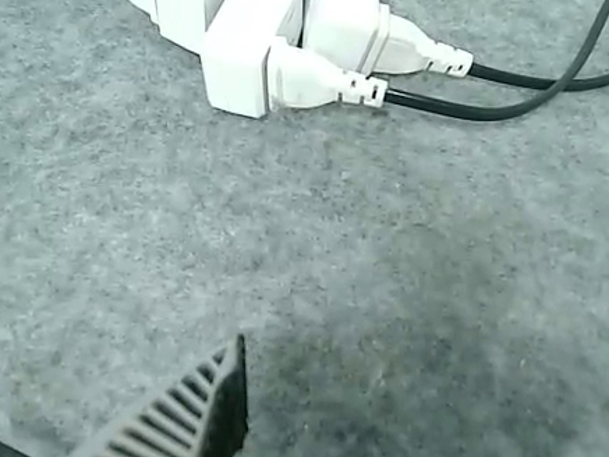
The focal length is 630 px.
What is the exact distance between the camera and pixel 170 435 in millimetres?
96

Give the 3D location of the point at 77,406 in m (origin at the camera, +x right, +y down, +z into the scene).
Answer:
(-0.051, 0.040, 0.142)

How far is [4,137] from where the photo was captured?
0.530 ft

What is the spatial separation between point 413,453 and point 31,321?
0.308ft

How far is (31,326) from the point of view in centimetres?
14.6

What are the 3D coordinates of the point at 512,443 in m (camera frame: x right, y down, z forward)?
(0.049, 0.051, 0.149)

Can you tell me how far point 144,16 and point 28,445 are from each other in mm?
114

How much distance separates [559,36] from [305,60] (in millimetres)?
75

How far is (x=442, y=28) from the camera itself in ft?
0.582

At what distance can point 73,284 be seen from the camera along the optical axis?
15.0 centimetres

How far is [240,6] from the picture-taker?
0.159m

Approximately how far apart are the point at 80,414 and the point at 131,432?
5.2cm

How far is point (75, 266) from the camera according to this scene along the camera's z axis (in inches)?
5.97

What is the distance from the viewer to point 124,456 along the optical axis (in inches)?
3.62

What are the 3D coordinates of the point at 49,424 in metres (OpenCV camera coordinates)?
(-0.057, 0.044, 0.140)

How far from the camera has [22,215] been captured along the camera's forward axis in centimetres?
15.5
